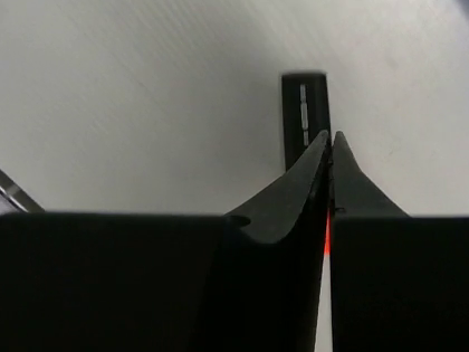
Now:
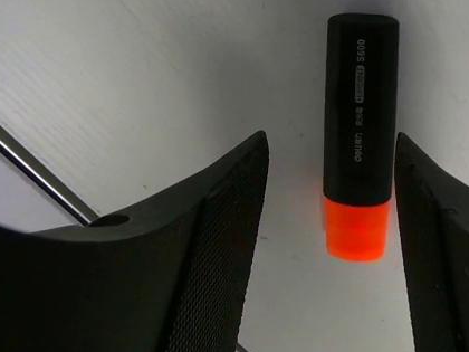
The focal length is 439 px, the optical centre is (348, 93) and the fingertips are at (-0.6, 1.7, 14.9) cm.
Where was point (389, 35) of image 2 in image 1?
[320, 80]
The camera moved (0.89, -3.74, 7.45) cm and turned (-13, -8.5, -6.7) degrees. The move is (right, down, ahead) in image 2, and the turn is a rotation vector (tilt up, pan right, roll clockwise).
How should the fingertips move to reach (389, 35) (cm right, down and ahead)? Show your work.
Match in image 1: (320, 80)
Lens distortion: small
With the camera's turn undone = (320, 80) rotated by (13, 8.5, 6.7) degrees = (393, -22)
Shift in y = -22 - 35 = -57 px
Pixels from centre = -22 - 93 = -115 px
Depth = (focal length * move down - pixels from centre * move ahead) / shift = (439 * (-3.74) - (-115) * 7.45) / (-57) = (-1641.86 - (-856.75)) / (-57) = -785.11 / (-57) = 13.8 cm
Right of the camera = (x - centre x) * depth / focal length = (389 - 348) * 13.8 / 439 = 1.3 cm
Down from the camera = (y - centre y) * depth / focal length = (35 - 93) * 13.8 / 439 = -1.8 cm
From the fingertips = (right, down, depth) - fingertips = (1.3, -1.8, 13.8) - (-0.6, 1.7, 14.9) = (1.9, -3.5, -1.1) cm
If I closed now, would that point be between the fingertips? no
